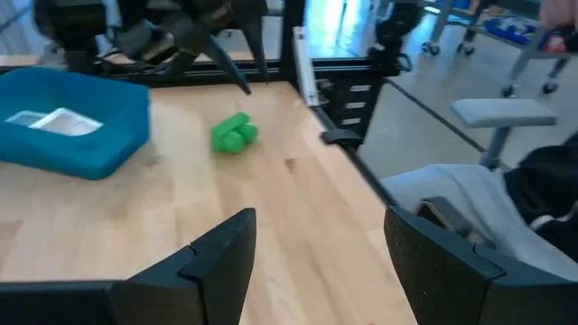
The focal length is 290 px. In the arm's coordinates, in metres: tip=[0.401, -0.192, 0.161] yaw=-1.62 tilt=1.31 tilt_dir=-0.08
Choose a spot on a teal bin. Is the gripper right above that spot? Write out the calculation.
Teal bin: pixel (99, 155)
Spot straight below the gripper: below the picture
Gap right in the picture: about -0.206 m
Gap up in the picture: about 0.183 m
Picture right, in the arm's axes = (cos(yaw), sin(yaw)) = (cos(-1.62), sin(-1.62)) = (-0.049, -0.999)
Picture up, in the arm's axes = (-sin(yaw), cos(yaw)) = (0.999, -0.049)
Move = gap right * picture right + gap up * picture up = -0.206 * (-0.049, -0.999) + 0.183 * (0.999, -0.049) = (0.193, 0.197) m
Goal = tip + move = (0.401, -0.192) + (0.193, 0.197) = (0.594, 0.005) m
Distance to move = sqrt(0.193^2 + 0.197^2) = 0.276 m
Lined up (within 0.02 m)? 0.276 >= 0.02, so no
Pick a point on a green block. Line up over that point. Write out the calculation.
Green block: pixel (233, 134)
Spot straight below the gripper: below the picture
Gap right in the picture: about -0.075 m
Gap up in the picture: about 0.259 m
Picture right, in the arm's axes = (cos(yaw), sin(yaw)) = (cos(-1.62), sin(-1.62)) = (-0.049, -0.999)
Picture up, in the arm's axes = (-sin(yaw), cos(yaw)) = (0.999, -0.049)
Move = gap right * picture right + gap up * picture up = -0.075 * (-0.049, -0.999) + 0.259 * (0.999, -0.049) = (0.262, 0.062) m
Goal = tip + move = (0.401, -0.192) + (0.262, 0.062) = (0.663, -0.130) m
Distance to move = sqrt(0.262^2 + 0.062^2) = 0.269 m
Lined up already (within 0.02 m)? 0.269 >= 0.02, so no
